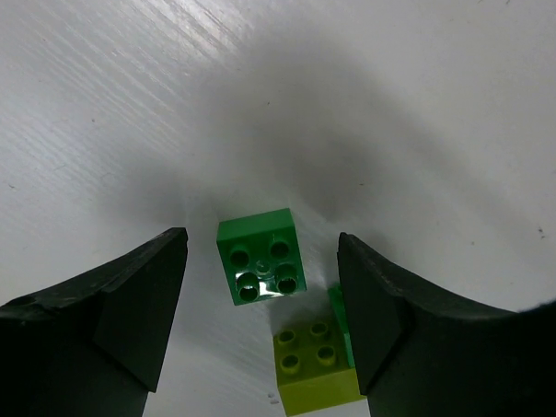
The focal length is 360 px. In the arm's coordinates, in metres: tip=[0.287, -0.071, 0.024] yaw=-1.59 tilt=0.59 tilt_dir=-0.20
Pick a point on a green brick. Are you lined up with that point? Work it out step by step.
Green brick: pixel (316, 379)
Spot straight below the gripper: (259, 239)
Offset right in the picture ≈ 0.022 m
Offset up in the picture ≈ -0.058 m
Picture right, in the arm's axes = (cos(yaw), sin(yaw)) = (cos(-1.59), sin(-1.59)) = (-0.019, -1.000)
Picture up, in the arm's axes = (-sin(yaw), cos(yaw)) = (1.000, -0.019)
Move = offset right × picture right + offset up × picture up = 0.022 × (-0.019, -1.000) + (-0.058) × (1.000, -0.019) = (-0.058, -0.021) m
Goal = tip + move = (0.287, -0.071) + (-0.058, -0.021) = (0.229, -0.092) m
Length of the move = √((-0.058)² + (-0.021)²) = 0.062 m
Lined up (within 0.02 m)? 0.062 ≥ 0.02, so no
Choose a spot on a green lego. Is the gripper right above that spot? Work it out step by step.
Green lego: pixel (259, 244)
Spot straight below the gripper: (259, 239)
Offset right in the picture ≈ -0.001 m
Offset up in the picture ≈ 0.001 m
Picture right, in the arm's axes = (cos(yaw), sin(yaw)) = (cos(-1.59), sin(-1.59)) = (-0.019, -1.000)
Picture up, in the arm's axes = (-sin(yaw), cos(yaw)) = (1.000, -0.019)
Move = offset right × picture right + offset up × picture up = -0.001 × (-0.019, -1.000) + 0.001 × (1.000, -0.019) = (0.001, 0.001) m
Goal = tip + move = (0.287, -0.071) + (0.001, 0.001) = (0.288, -0.070) m
Length of the move = √(0.001² + 0.001²) = 0.001 m
Lined up (within 0.02 m)? 0.001 < 0.02, so yes
